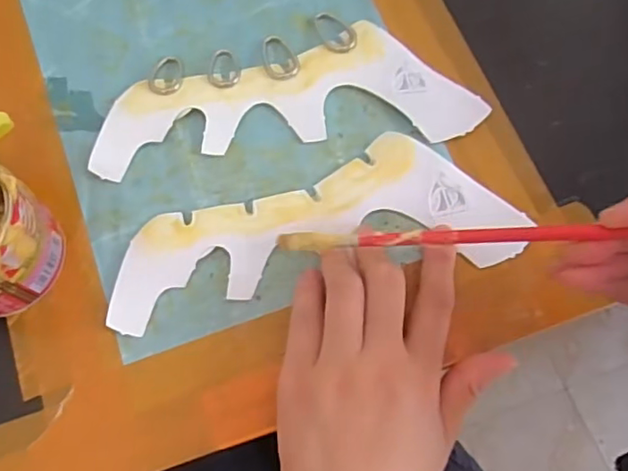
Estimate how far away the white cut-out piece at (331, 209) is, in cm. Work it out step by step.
Opposite edges: (106, 320), (509, 203)
Physical size ≈ 22.5 cm
Apparent size = sqrt((509 - 106)^2 + (320 - 203)^2) = 420 px
Focal length ≈ 580 px
Depth = focal length * physical size / apparent size = 580 * 22.5 / 420 = 31.1 cm
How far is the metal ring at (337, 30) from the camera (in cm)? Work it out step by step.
Opposite edges: (313, 19), (355, 46)
Physical size ≈ 3.0 cm
Apparent size = sqrt((355 - 313)^2 + (46 - 19)^2) = 50 px
Depth = focal length * physical size / apparent size = 580 * 3.0 / 50 = 34.8 cm
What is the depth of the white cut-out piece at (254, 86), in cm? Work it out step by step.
Opposite edges: (89, 158), (492, 107)
Physical size ≈ 23.7 cm
Apparent size = sqrt((492 - 89)^2 + (158 - 107)^2) = 406 px
Depth = focal length * physical size / apparent size = 580 * 23.7 / 406 = 33.9 cm
